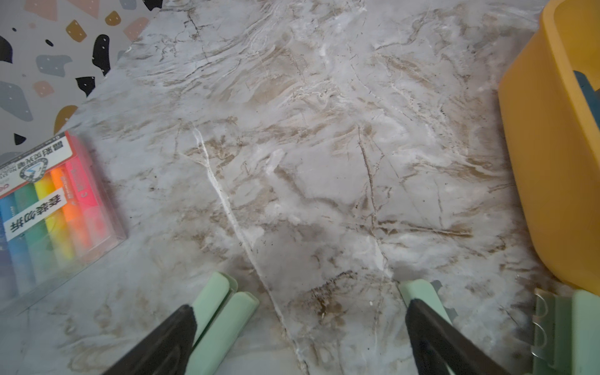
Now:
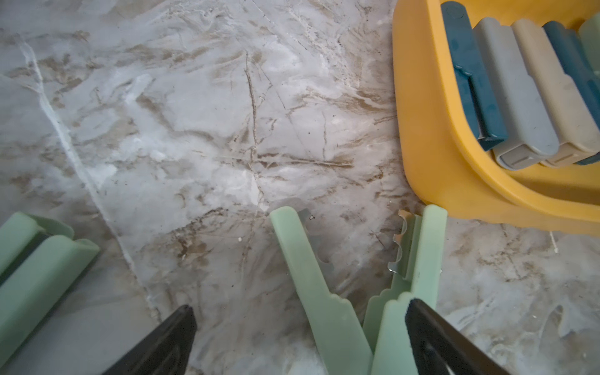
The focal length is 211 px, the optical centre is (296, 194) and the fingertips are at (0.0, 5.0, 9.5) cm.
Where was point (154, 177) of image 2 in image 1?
[293, 239]
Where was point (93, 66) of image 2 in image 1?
[241, 144]
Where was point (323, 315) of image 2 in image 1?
out of view
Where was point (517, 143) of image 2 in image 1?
out of view
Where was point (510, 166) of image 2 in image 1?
out of view
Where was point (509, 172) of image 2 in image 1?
out of view
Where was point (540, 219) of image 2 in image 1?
out of view
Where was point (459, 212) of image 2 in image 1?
out of view
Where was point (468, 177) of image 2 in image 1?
out of view
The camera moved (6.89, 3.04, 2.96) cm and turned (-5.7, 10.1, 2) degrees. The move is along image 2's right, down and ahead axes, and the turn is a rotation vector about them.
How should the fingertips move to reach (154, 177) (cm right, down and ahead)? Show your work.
In image 1: (293, 239)
Lens distortion: small
With the camera's turn undone = (293, 239) rotated by (5.7, -10.1, -2) degrees = (257, 219)
Disparity in x = 257 - 154 = 103 px
Pixels from centre = 257 - 296 = -39 px
Depth = (focal length * move right - pixels from centre * move ahead) / disparity = (211 * 6.89 - (-39) * 2.96) / 103 = (1453.79 - (-115.44)) / 103 = 1569.23 / 103 = 15.2 cm
Right of the camera = (x - centre x) * depth / focal length = (154 - 296) * 15.2 / 211 = -10.2 cm
Down from the camera = (y - centre y) * depth / focal length = (177 - 194) * 15.2 / 211 = -1.2 cm
From the fingertips = (right, down, depth) - fingertips = (-10.2, -1.2, 15.2) - (0.0, 5.0, 9.5) = (-10.2, -6.2, 5.7) cm
Would closing now pinch that exact spot? no
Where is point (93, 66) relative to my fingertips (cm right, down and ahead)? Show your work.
In image 1: (241, 144)
Lens distortion: small
With the camera's turn undone = (241, 144) rotated by (5.7, -10.1, -2) degrees = (194, 120)
Disparity in x = 194 - 93 = 101 px
Pixels from centre = 194 - 296 = -102 px
Depth = (focal length * move right - pixels from centre * move ahead) / disparity = (211 * 6.89 - (-102) * 2.96) / 101 = (1453.79 - (-301.92)) / 101 = 1755.71 / 101 = 17.4 cm
Right of the camera ≈ -16.8 cm
Down from the camera ≈ -10.0 cm
From the fingertips = (right, down, depth) - fingertips = (-16.8, -10.0, 17.4) - (0.0, 5.0, 9.5) = (-16.8, -15.0, 7.9) cm
Would closing now pinch that exact spot? no
